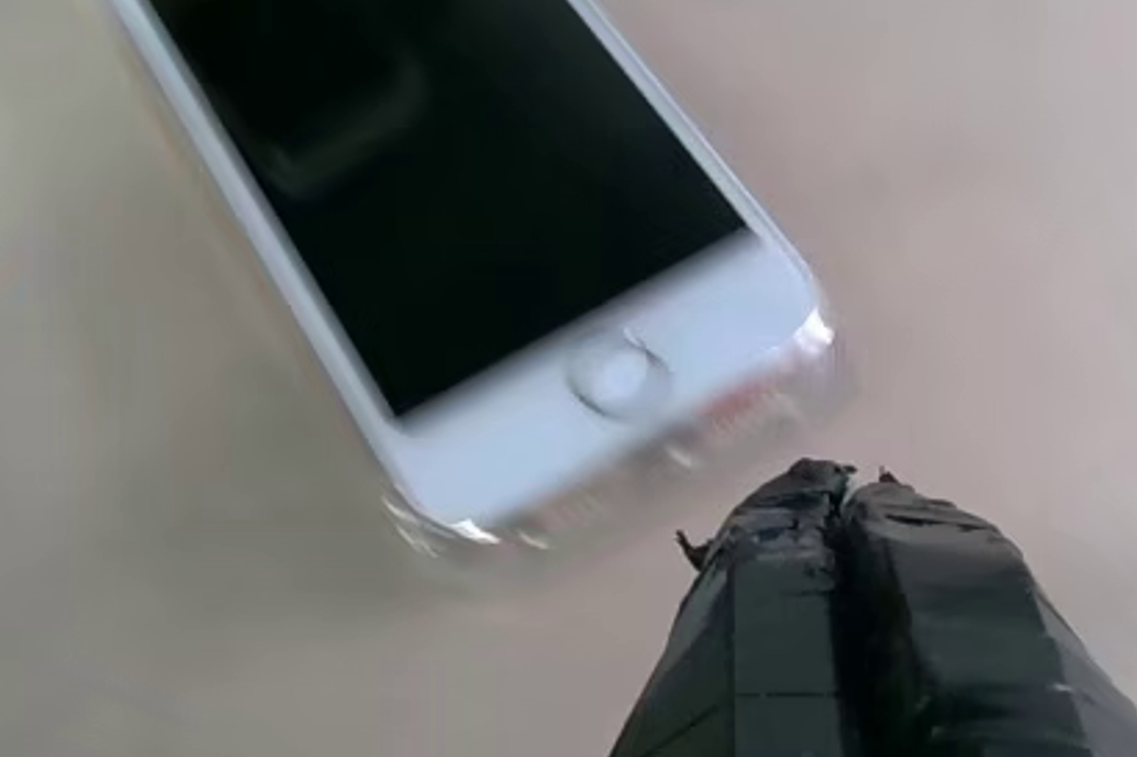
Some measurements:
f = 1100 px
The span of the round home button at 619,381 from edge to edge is 1 cm.
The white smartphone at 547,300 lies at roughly 14 cm from the camera.
